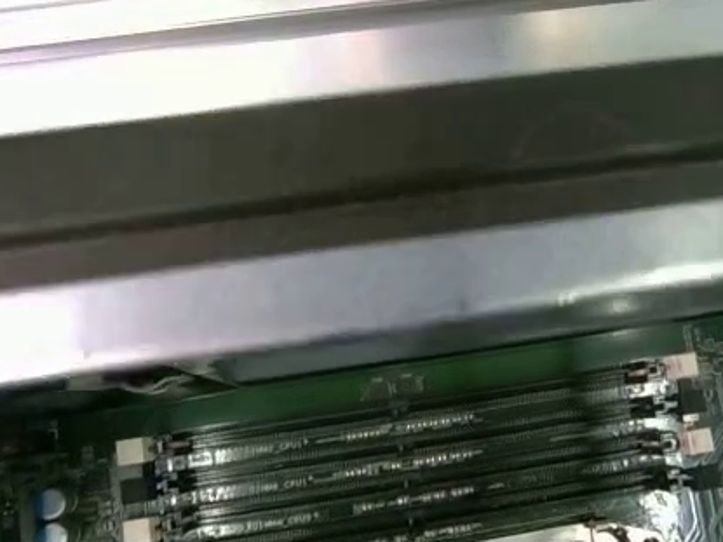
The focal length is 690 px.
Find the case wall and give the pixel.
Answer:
(396, 237)

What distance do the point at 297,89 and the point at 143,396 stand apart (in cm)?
11.7

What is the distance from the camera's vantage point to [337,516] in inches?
7.60

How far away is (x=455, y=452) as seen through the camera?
194mm

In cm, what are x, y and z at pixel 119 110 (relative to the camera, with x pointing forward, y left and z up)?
(24.9, 8.2, 5.5)

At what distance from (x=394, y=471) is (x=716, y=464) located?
0.094 metres

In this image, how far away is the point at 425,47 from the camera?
250 mm

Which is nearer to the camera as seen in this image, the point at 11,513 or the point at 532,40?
the point at 11,513

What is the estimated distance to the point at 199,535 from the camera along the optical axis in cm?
19.1

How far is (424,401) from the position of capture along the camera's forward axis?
0.651ft

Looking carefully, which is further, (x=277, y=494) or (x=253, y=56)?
(x=253, y=56)

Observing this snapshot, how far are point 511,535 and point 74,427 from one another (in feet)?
0.423

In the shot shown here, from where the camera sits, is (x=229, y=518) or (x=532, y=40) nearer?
(x=229, y=518)

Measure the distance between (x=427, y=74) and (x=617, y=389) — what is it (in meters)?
0.128

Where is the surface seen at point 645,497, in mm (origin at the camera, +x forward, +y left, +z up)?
(190, -83, -66)

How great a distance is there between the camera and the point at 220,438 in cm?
19.8

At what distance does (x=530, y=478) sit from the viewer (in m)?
0.192

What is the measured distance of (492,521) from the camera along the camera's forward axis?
0.190 m
